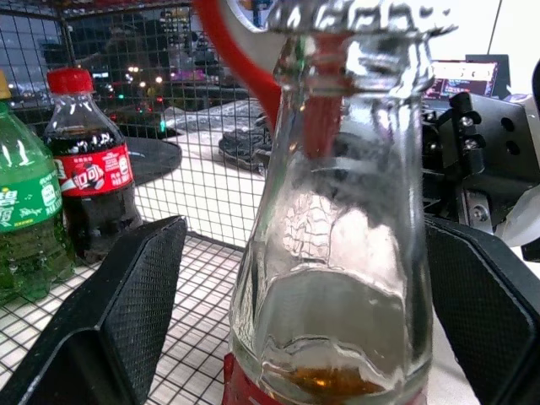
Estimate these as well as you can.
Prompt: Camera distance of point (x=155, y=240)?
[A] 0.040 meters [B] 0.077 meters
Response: B

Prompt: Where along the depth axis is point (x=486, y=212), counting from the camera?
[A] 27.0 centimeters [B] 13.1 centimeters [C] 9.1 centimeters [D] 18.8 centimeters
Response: B

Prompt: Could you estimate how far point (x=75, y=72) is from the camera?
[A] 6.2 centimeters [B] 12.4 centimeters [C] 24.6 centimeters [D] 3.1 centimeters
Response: C

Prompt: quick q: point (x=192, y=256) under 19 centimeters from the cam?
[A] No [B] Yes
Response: A

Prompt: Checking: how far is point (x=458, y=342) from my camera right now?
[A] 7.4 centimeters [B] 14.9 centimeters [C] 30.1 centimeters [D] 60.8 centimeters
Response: A

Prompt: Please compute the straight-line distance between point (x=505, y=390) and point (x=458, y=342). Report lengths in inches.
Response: 0.5 inches

